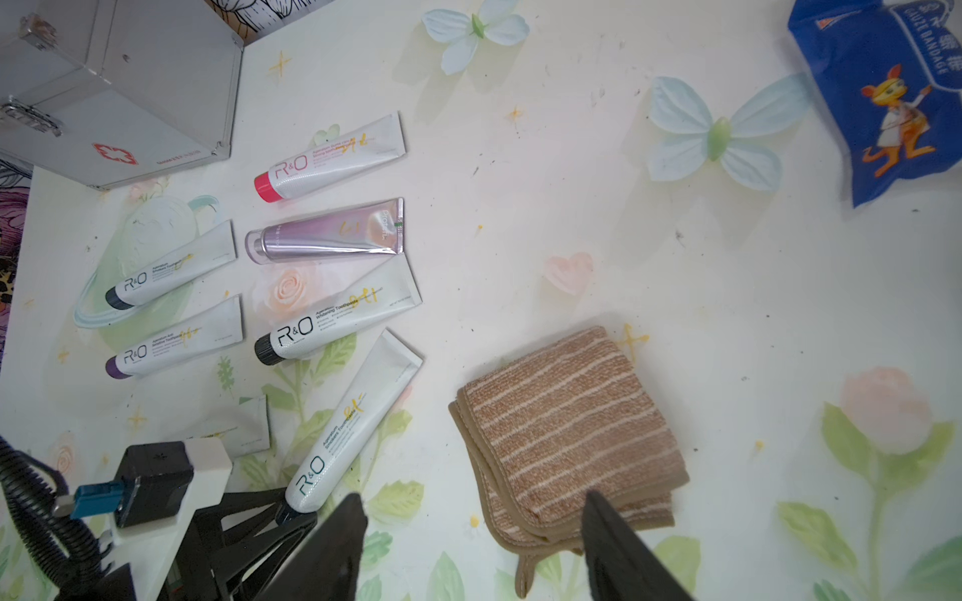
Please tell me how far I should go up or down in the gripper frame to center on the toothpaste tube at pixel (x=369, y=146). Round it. Shift 0.07 m up.
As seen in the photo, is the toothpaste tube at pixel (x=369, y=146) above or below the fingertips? The toothpaste tube at pixel (x=369, y=146) appears above the fingertips in the photo.
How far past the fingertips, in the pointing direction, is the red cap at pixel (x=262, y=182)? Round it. About 0.31 m, forward only.
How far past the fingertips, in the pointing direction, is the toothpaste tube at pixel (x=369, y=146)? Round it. About 0.31 m, forward only.
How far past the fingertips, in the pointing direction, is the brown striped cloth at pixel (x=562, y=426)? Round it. About 0.11 m, forward only.
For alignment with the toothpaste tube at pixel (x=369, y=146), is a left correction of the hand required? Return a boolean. True
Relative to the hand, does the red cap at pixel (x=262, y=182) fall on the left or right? Left for the red cap at pixel (x=262, y=182).
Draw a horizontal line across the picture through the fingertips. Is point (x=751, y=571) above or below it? In the picture, point (x=751, y=571) is below the fingertips.
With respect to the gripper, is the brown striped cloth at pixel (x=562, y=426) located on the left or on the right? Right, that's it.
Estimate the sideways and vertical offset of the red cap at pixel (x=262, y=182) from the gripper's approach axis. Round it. Move 0.23 m left and 0.04 m up.
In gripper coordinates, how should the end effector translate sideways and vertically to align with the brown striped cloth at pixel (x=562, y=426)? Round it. You'd move 0.06 m right and 0.09 m down.
